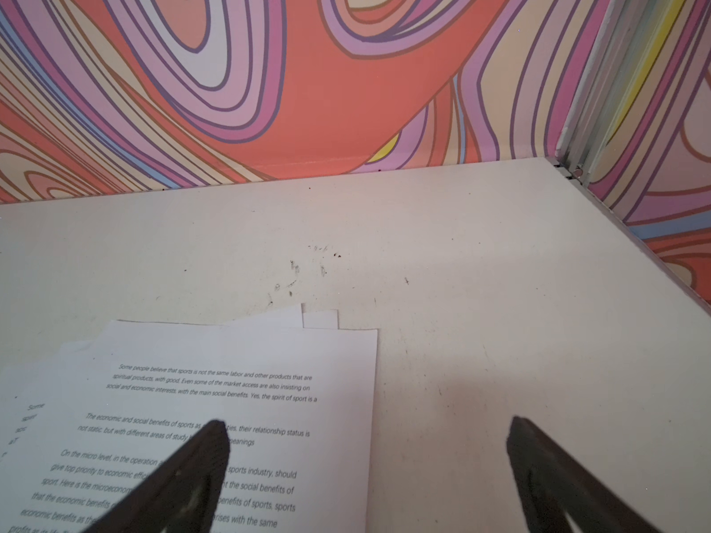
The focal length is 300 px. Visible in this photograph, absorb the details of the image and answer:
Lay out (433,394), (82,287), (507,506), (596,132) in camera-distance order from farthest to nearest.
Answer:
1. (596,132)
2. (82,287)
3. (433,394)
4. (507,506)

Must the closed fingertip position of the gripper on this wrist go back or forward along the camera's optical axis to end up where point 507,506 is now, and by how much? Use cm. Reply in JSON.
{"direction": "forward", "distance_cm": 4.7}

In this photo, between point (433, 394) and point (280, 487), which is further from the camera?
point (433, 394)

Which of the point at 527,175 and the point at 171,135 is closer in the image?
the point at 527,175

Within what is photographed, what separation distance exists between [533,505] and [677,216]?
13.49 inches

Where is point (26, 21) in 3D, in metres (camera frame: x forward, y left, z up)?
(0.320, 0.341, 0.239)

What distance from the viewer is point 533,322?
20.9 cm

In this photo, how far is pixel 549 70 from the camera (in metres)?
0.34

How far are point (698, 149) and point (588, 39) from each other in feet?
0.52

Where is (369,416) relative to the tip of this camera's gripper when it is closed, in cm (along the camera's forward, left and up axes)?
(8.2, -0.6, -3.3)

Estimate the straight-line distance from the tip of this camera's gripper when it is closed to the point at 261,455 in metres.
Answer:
0.10

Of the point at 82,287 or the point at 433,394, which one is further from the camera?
the point at 82,287

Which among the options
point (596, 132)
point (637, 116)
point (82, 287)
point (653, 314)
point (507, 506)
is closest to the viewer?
point (507, 506)

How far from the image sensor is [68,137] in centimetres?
39.1

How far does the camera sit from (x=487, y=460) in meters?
0.15

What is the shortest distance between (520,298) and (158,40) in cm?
43.0

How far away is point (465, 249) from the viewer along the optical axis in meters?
0.27

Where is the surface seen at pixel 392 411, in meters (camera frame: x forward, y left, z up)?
(0.177, -0.022, -0.080)

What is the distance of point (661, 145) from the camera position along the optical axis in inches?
11.35

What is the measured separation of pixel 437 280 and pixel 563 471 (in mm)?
180

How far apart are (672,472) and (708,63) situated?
1.015 feet

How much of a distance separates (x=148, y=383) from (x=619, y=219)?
487 mm

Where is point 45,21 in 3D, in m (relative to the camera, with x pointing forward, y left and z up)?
(0.320, 0.322, 0.240)

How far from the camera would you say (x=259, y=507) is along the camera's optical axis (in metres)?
0.15

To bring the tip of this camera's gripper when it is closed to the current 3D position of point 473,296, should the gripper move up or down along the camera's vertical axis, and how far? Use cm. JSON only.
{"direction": "up", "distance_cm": 2.8}

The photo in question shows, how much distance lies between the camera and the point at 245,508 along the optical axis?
15.2cm

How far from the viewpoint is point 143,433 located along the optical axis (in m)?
0.18
